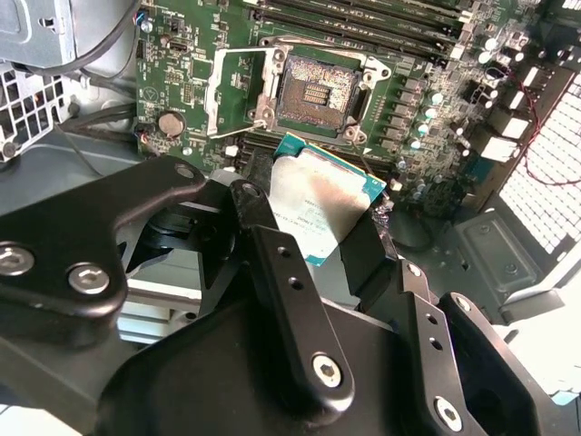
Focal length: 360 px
When the surface at (185, 236) and the cpu cover located at (238, 91) are compared by distance to the camera, the closer is the surface at (185, 236).
A string stretched from the surface at (202, 256) to the cpu cover located at (238, 91) would measure 0.210 metres.
From the viewpoint of this photo, the surface at (202, 256) is 0.113 metres away.
The distance separating the surface at (185, 236) and the surface at (237, 138) is roughly 0.216 metres.
